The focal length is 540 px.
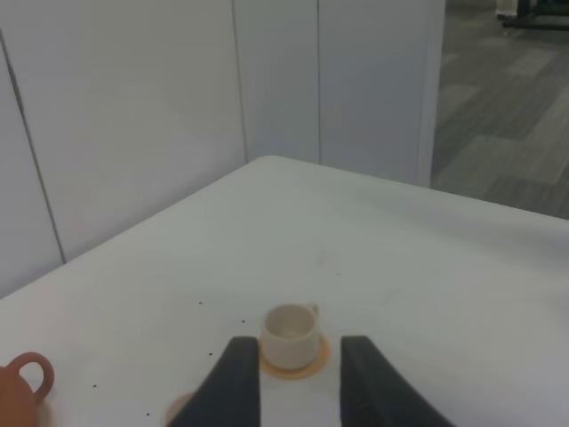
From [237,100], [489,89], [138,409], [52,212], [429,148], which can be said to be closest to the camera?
[138,409]

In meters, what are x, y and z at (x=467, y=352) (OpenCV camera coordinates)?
(0.157, 0.119, 0.462)

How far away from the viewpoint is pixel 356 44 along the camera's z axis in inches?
39.22

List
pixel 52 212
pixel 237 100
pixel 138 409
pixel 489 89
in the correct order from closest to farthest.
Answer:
pixel 138 409 < pixel 52 212 < pixel 237 100 < pixel 489 89

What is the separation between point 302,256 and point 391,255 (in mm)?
98

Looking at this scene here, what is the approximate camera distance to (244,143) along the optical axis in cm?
88.7

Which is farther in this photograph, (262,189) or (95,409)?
(262,189)

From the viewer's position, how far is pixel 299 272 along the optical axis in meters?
0.58

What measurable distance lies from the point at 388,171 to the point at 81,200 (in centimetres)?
69.1

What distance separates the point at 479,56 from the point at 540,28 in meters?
0.93

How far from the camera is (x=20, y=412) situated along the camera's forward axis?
1.321 feet

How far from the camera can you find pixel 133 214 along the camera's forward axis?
72.6cm

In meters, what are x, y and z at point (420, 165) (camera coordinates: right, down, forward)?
(0.304, -0.103, 1.186)

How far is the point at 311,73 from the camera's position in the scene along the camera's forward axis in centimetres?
99.2

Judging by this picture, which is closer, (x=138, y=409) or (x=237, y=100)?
(x=138, y=409)

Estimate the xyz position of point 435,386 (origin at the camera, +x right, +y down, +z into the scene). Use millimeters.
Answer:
(122, 138, 434)

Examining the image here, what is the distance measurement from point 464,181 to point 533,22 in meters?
2.37

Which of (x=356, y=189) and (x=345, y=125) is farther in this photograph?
(x=345, y=125)

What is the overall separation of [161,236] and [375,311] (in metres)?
0.28

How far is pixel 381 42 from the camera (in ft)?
3.31

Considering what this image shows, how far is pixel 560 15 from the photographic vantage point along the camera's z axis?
147.72 inches

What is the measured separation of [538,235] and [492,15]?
3744mm

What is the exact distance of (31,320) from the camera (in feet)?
1.78
